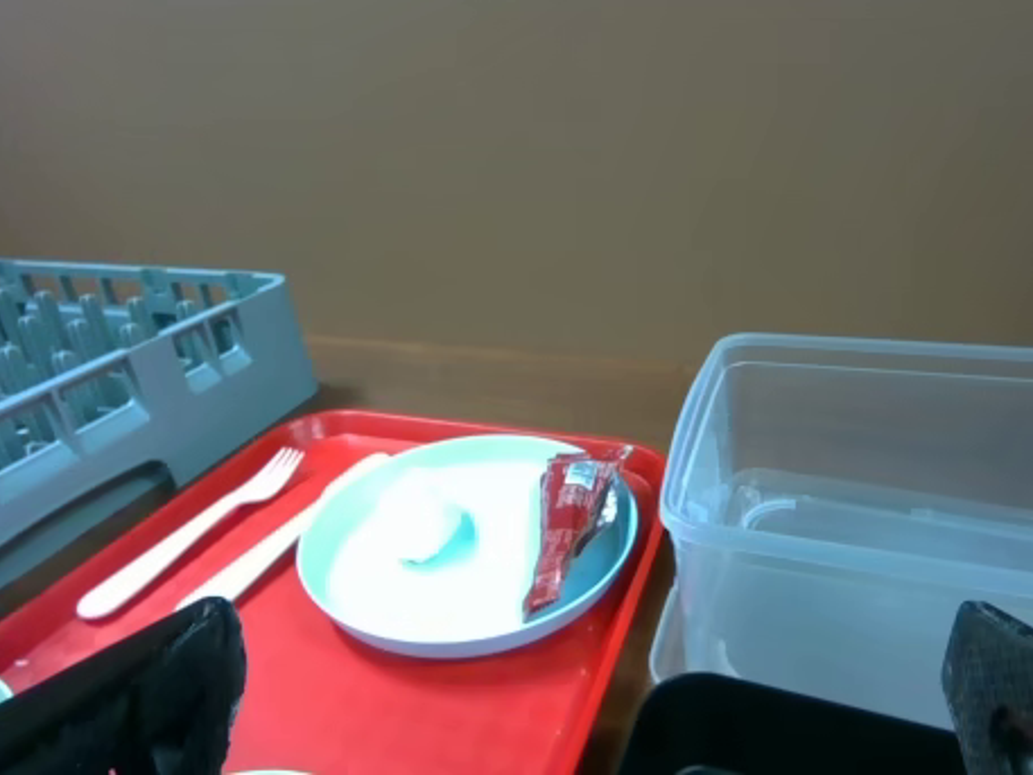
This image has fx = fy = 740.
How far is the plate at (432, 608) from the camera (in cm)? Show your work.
Physical size ≈ 17.7 cm
Edges: (299, 546), (631, 546)
Apparent size = 631 - 299 = 332 px
Distance = focal length × physical size / apparent size = 740 × 17.7 / 332 = 39.5 cm
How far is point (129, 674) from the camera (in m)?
0.072
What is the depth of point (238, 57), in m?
0.639
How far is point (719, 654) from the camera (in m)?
0.303
